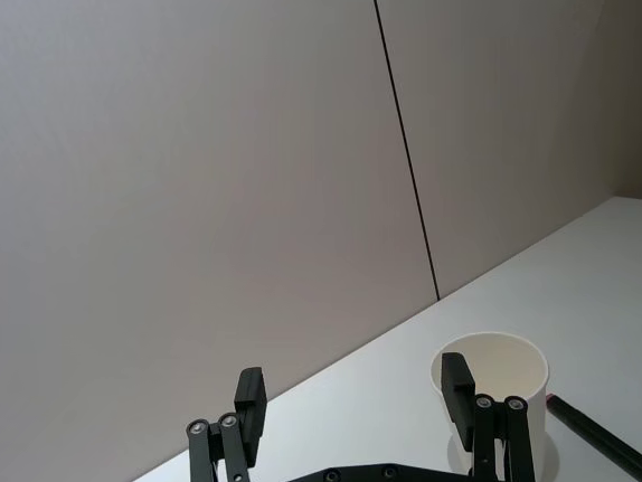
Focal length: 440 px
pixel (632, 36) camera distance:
70cm
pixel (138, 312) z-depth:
45cm
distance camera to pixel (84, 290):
42cm
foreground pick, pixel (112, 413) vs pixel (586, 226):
Pixel (112, 413)
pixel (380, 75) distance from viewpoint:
51cm
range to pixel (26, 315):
40cm
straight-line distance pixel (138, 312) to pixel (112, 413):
11cm
